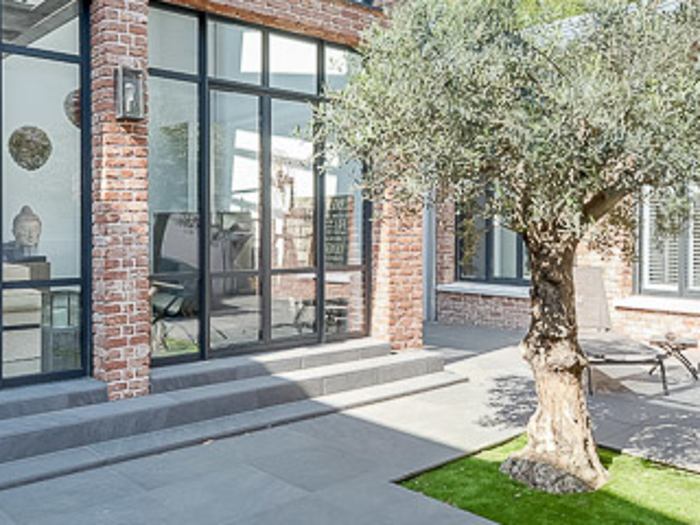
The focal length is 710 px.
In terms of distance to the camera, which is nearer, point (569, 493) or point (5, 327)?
point (569, 493)

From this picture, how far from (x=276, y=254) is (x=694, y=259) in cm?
499

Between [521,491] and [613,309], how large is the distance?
5.01m

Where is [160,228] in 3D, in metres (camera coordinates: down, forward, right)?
(-0.29, 5.89, -1.51)

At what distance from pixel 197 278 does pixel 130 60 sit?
1819 mm

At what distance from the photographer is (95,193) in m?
5.42

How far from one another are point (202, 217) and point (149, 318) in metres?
0.94

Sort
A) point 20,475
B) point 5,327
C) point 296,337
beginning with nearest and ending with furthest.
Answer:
point 20,475 → point 5,327 → point 296,337

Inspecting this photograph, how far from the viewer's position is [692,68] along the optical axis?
346 cm

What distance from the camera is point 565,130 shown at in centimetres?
331

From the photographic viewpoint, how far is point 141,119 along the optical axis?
5.35 metres

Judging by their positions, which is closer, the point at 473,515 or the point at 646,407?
the point at 473,515

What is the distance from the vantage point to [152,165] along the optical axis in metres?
5.82

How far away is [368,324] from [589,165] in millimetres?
4135

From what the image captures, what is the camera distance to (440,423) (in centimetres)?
554

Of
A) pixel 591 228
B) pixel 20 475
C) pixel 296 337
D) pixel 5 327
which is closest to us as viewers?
pixel 591 228

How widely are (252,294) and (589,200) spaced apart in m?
3.55

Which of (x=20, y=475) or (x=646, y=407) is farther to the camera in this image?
(x=646, y=407)

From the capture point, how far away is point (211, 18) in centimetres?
600

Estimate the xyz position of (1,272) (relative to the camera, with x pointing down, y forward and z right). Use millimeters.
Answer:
(56, 5195, -2408)

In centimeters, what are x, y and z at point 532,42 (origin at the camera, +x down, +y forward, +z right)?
(-118, 366, 98)

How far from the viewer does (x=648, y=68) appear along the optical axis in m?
3.37

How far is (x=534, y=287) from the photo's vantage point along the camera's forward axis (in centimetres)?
426
